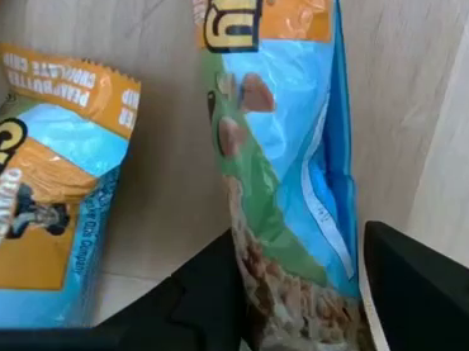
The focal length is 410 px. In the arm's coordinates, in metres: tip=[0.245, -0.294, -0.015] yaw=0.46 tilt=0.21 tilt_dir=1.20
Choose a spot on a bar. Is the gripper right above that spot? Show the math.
Bar: at (294, 300)
Going straight down, the gripper lands at: (303, 235)
Gap right in the image ~ -0.011 m
Gap up in the image ~ 0.001 m
Image right, in the arm's axes = (cos(yaw), sin(yaw)) = (cos(0.46), sin(0.46)) = (0.896, 0.444)
Image up, in the arm's axes = (-sin(yaw), cos(yaw)) = (-0.444, 0.896)
Move = gap right * image right + gap up * image up = -0.011 * (0.896, 0.444) + 0.001 * (-0.444, 0.896) = (-0.010, -0.004) m
Target = tip + move = (0.245, -0.294) + (-0.010, -0.004) = (0.235, -0.298) m
Length of the move = sqrt((-0.010)**2 + (-0.004)**2) = 0.011 m
Lined up (within 0.02 m)? 0.011 < 0.02, so yes
